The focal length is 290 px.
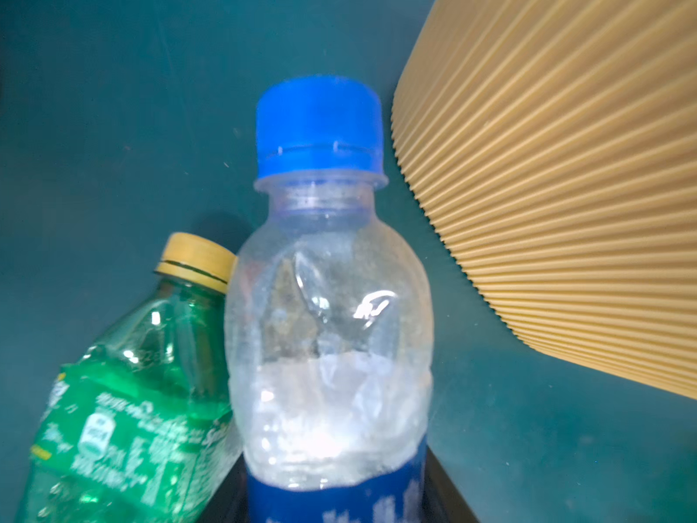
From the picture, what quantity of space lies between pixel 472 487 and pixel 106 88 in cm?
27.1

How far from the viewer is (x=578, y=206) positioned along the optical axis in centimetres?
9.4

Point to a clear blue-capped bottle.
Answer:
[324, 317]

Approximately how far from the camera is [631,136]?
72mm

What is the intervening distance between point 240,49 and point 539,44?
13.3 centimetres

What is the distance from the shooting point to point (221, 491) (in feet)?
0.223

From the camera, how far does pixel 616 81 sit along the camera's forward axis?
0.232ft

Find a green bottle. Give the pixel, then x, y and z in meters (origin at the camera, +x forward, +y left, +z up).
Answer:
(133,408), at (0.096, 0.077, -0.049)

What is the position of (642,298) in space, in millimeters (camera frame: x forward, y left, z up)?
(94, -89, -11)

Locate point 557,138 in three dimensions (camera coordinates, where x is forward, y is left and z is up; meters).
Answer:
(0.088, -0.057, 0.031)

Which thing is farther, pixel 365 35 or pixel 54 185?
pixel 365 35

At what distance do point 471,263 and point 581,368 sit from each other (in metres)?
0.107

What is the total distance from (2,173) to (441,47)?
19.0cm

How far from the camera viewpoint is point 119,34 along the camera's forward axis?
138 mm

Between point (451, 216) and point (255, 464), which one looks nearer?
point (255, 464)

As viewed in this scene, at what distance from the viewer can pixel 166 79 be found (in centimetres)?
14.2

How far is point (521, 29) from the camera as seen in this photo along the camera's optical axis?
8.6 centimetres

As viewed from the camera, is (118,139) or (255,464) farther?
(118,139)

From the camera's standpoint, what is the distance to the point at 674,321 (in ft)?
0.306
